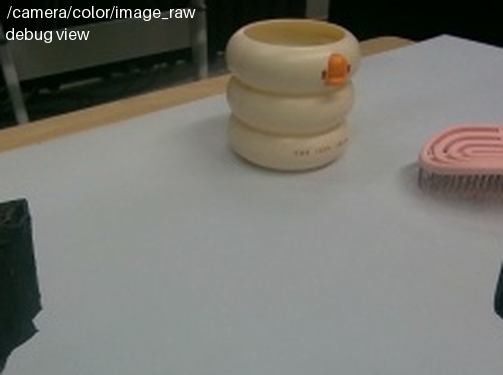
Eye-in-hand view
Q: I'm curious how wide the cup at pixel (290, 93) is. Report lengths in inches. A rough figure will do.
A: 4 in
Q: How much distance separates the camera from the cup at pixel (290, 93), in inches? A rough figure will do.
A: 13 in
